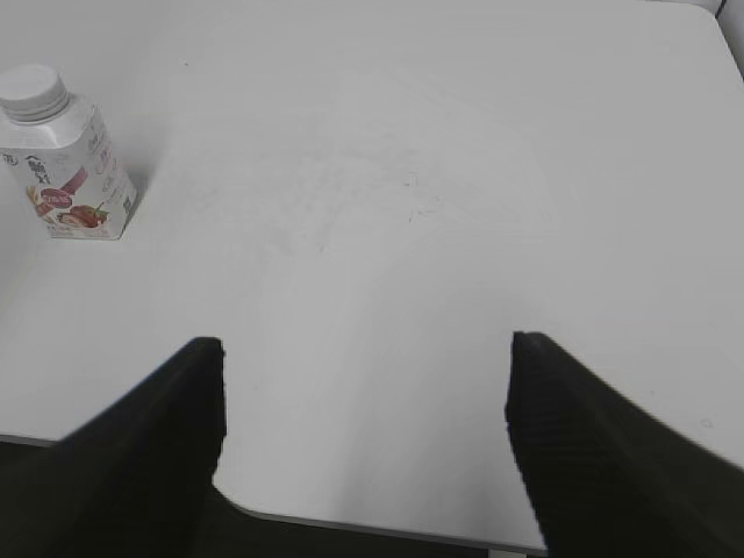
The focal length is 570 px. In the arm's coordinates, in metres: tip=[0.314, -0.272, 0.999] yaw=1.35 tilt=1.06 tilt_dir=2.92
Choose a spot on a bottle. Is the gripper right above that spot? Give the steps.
Bottle: pixel (58, 156)
Spot straight below the gripper: below the picture
Error right in the picture ≈ -0.196 m
Error up in the picture ≈ 0.229 m
Picture right, in the arm's axes = (cos(yaw), sin(yaw)) = (cos(1.35), sin(1.35)) = (0.219, 0.976)
Picture up, in the arm's axes = (-sin(yaw), cos(yaw)) = (-0.976, 0.219)
Move = error right × picture right + error up × picture up = -0.196 × (0.219, 0.976) + 0.229 × (-0.976, 0.219) = (-0.266, -0.141) m
New position = tip + move = (0.314, -0.272) + (-0.266, -0.141) = (0.048, -0.413) m
Distance to move = √((-0.266)² + (-0.141)²) = 0.301 m
Lined up (within 0.02 m)? 0.301 ≥ 0.02, so no
